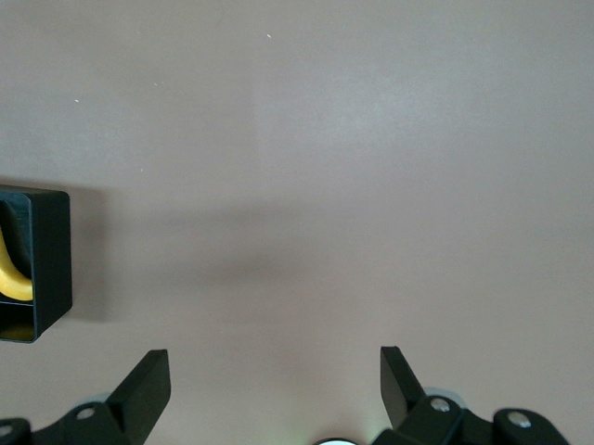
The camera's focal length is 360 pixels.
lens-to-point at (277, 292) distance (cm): 65
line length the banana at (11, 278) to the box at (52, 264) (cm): 9
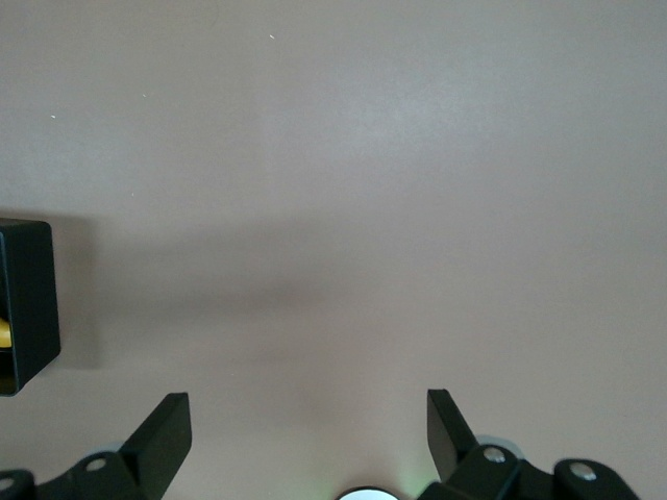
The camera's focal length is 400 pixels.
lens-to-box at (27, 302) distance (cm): 56
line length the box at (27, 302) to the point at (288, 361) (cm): 38
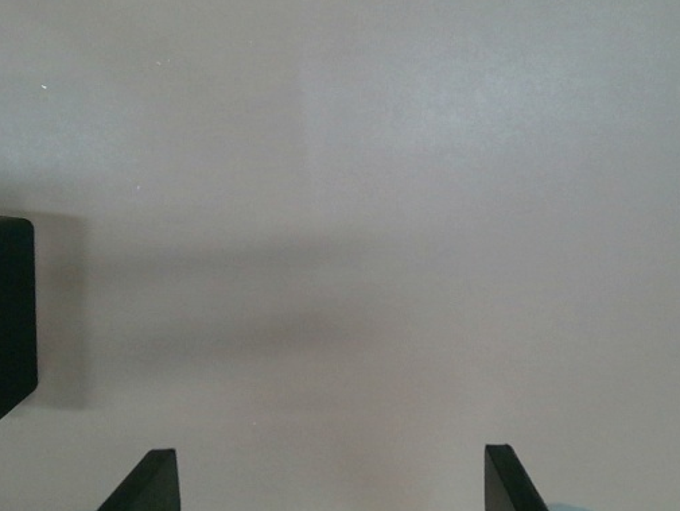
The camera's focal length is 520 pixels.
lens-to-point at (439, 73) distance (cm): 57
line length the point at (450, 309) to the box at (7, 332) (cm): 51
